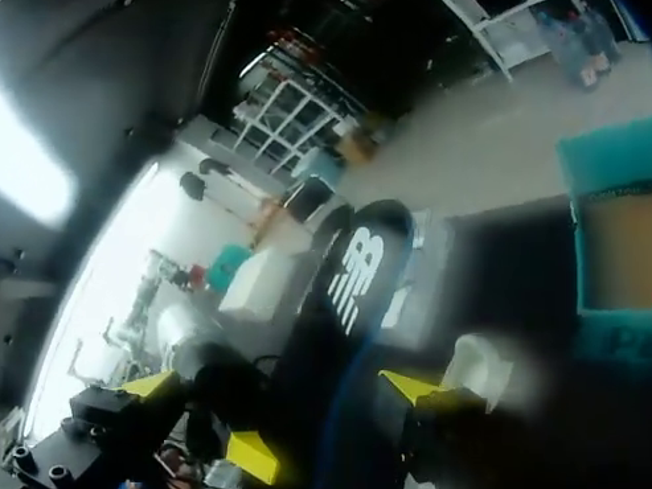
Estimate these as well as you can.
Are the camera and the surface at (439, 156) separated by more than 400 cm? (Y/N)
N

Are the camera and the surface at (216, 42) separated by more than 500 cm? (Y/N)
N

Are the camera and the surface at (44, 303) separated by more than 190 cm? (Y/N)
Y

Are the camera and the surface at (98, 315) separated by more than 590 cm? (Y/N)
N

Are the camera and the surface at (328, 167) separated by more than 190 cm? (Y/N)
Y

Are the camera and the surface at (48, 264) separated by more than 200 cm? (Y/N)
Y

